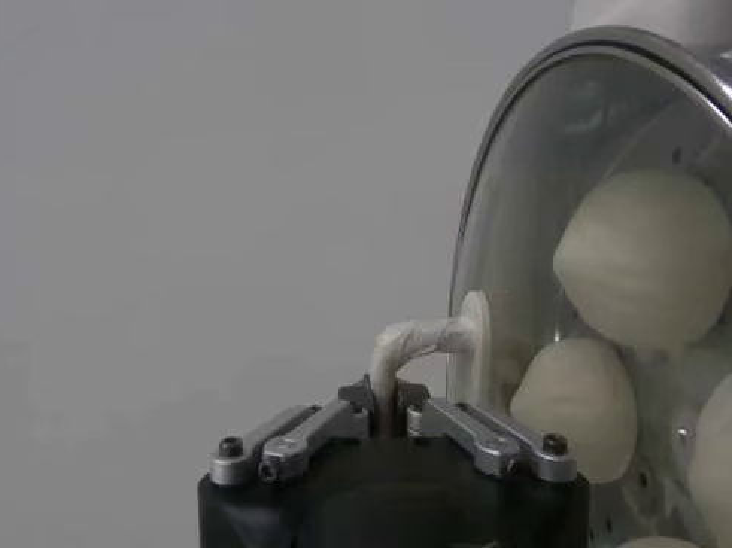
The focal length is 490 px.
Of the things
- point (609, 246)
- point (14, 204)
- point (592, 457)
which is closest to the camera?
point (609, 246)

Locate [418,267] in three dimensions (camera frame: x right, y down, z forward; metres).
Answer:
(0.053, -0.007, 0.506)

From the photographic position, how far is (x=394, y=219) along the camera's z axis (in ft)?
1.647

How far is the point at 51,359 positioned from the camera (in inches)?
19.15

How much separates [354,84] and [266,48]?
3.69 inches

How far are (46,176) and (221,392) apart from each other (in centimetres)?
27.7

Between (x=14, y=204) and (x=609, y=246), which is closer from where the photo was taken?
(x=609, y=246)

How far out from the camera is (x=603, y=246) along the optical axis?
213mm

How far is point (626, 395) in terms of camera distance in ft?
0.821

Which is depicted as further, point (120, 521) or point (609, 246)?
point (120, 521)

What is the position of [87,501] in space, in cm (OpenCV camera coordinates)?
(-29.3, 23.8, 50.2)

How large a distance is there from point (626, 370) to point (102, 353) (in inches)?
18.44

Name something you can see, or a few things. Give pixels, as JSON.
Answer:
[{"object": "glass", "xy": [518, 224]}]

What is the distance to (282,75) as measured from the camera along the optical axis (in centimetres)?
48.6

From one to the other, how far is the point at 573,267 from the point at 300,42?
37.4 cm

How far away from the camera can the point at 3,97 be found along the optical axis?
1.533 ft

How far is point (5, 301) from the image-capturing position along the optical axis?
479 millimetres

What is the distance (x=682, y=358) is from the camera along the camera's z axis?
0.220m
